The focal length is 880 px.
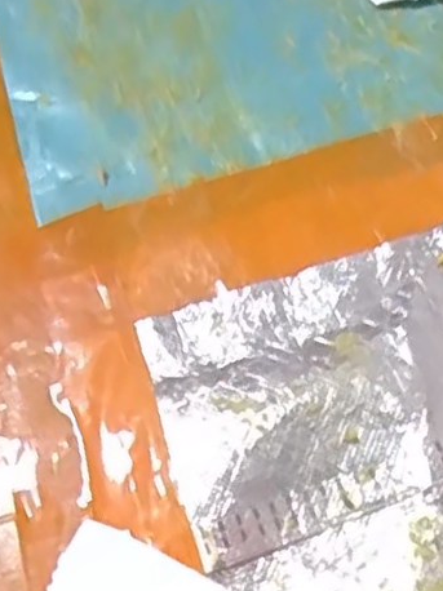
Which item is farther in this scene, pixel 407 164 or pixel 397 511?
pixel 407 164

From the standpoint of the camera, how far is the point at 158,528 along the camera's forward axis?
0.707 feet

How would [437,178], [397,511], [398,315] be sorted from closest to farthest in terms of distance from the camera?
1. [397,511]
2. [398,315]
3. [437,178]

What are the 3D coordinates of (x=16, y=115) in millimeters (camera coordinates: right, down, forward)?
(-65, -57, 284)

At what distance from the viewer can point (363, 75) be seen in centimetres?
28.7

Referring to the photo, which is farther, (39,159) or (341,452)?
(39,159)

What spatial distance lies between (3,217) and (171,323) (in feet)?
0.211

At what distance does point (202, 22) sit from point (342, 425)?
0.518 ft

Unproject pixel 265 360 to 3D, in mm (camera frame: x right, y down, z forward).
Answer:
(12, 18, 236)

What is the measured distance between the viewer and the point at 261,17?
0.298m

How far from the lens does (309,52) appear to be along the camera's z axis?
29.1 cm

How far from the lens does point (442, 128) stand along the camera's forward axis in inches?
10.78

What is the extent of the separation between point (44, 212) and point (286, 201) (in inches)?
2.91

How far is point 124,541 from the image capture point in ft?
0.700

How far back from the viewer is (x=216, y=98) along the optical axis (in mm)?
286

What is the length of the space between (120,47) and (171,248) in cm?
8.4

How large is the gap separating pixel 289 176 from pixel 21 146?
84 mm

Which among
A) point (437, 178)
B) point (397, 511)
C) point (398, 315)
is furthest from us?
point (437, 178)

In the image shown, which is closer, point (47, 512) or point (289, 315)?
point (47, 512)

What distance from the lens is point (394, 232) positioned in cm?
25.3

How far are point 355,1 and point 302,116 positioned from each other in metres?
0.062

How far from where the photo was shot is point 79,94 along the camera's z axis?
0.291 meters

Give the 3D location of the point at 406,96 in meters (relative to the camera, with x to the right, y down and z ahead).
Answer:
(0.060, -0.065, 0.281)
